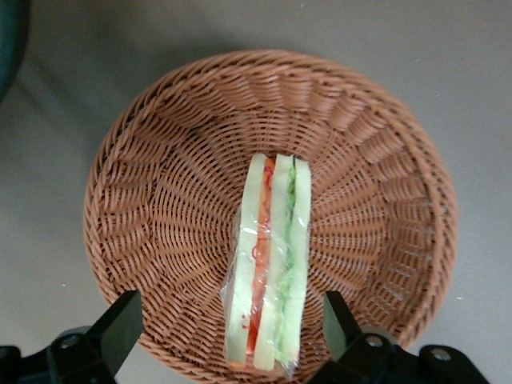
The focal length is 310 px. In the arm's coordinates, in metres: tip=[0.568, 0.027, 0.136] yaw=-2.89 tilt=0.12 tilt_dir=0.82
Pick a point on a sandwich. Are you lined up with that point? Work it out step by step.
Sandwich: at (268, 268)
Going straight down, the gripper lands at: (245, 261)
Offset right in the picture ≈ 0.014 m
Offset up in the picture ≈ -0.005 m
Picture right, in the arm's axes = (cos(yaw), sin(yaw)) = (cos(-2.89), sin(-2.89)) = (-0.969, -0.249)
Picture up, in the arm's axes = (-sin(yaw), cos(yaw)) = (0.249, -0.969)
Move = offset right * picture right + offset up * picture up = 0.014 * (-0.969, -0.249) + (-0.005) * (0.249, -0.969) = (-0.015, 0.001) m
New position = tip + move = (0.568, 0.027) + (-0.015, 0.001) = (0.553, 0.028) m
Length of the move = sqrt((-0.015)^2 + 0.001^2) = 0.015 m
Lined up (within 0.02 m)? 0.015 < 0.02, so yes
